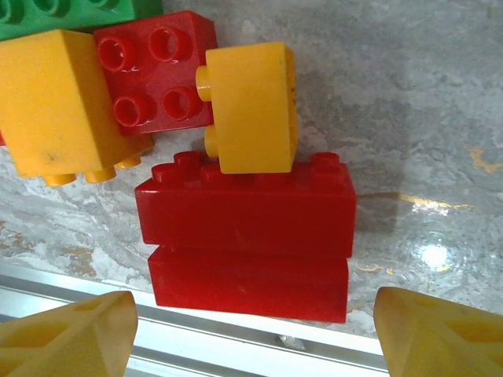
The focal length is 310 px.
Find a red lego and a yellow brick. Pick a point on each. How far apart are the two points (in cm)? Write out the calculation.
Red lego: at (151, 56), depth ≈ 8.6 cm
Yellow brick: at (247, 82), depth ≈ 7.4 cm
Gap in the image plane ≈ 3.0 cm
Depth gap = 8.6 − 7.4 = 1.2 cm
Total distance = √(gap in the image plane² + depth gap²) = √(3.0² + 1.2²) = 3.2 cm
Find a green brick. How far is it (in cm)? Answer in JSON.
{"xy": [23, 17], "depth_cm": 9.1}
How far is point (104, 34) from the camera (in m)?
0.086
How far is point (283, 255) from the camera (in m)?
0.092
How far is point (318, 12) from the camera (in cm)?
9.3
